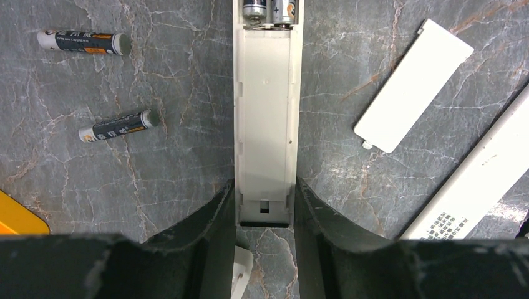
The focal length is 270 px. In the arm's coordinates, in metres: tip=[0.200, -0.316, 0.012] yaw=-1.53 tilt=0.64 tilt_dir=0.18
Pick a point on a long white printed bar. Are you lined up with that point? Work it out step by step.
Long white printed bar: at (440, 51)
Where the gripper would land if lowered vertically: (265, 183)
Gap right in the picture: about 0.082 m
Gap up in the picture: about 0.069 m
Picture right, in the arm's axes = (cos(yaw), sin(yaw)) = (cos(-1.53), sin(-1.53)) = (0.041, -0.999)
Picture up, in the arm's axes = (-sin(yaw), cos(yaw)) = (0.999, 0.041)
Move = gap right * picture right + gap up * picture up = 0.082 * (0.041, -0.999) + 0.069 * (0.999, 0.041) = (0.072, -0.079) m
New position = tip + move = (0.200, -0.316) + (0.072, -0.079) = (0.272, -0.395) m
Length of the move = sqrt(0.072^2 + (-0.079)^2) = 0.107 m
Lined up (within 0.02 m)? 0.107 >= 0.02, so no
